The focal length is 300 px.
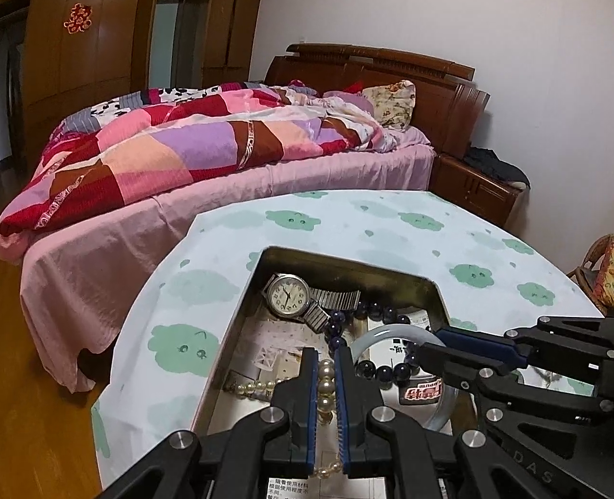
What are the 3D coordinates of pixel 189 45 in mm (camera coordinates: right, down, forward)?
(-1374, -2385, 2623)

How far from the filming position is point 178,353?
0.187 m

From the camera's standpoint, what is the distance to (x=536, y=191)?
1433mm

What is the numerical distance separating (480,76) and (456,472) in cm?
214.1

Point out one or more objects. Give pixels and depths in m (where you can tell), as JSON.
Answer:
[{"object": "wristwatch", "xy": [289, 295], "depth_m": 0.239}, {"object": "pearl bracelet", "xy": [326, 383]}, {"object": "bed", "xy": [223, 150], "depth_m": 0.837}, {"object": "dark bead bracelet", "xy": [385, 371]}, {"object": "pale jade bangle", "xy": [391, 333]}, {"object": "brass-coloured tin box", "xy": [348, 265], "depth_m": 0.240}]

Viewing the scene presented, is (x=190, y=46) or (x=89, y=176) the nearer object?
(x=89, y=176)

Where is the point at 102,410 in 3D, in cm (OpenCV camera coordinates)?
(-16.3, 11.9, 16.4)

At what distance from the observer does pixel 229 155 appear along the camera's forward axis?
2.788 feet

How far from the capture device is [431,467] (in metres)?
0.050

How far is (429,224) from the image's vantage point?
1.346 ft

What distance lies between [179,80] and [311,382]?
3929 mm

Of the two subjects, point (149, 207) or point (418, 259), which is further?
point (149, 207)

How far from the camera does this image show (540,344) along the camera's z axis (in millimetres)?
113

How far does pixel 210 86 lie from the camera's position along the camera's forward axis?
2.842 meters

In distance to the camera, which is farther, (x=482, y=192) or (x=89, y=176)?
(x=482, y=192)

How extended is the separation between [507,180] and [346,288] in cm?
160.3

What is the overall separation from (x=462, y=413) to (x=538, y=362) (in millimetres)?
59

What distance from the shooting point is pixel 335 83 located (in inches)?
80.42
